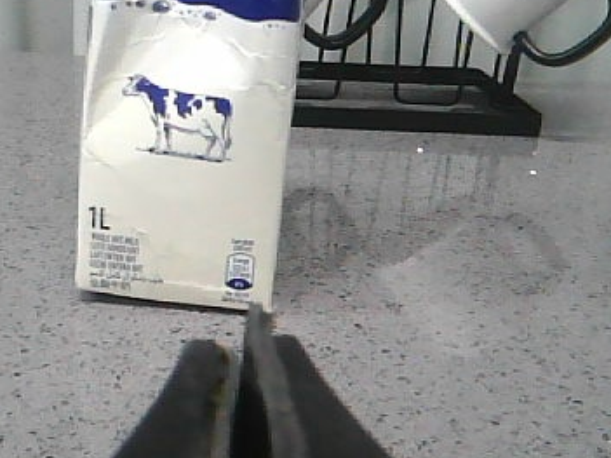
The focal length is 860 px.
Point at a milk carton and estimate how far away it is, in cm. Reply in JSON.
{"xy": [190, 82], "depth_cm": 28.8}
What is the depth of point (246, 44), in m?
0.281
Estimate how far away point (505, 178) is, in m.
0.487
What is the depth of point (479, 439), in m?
0.263
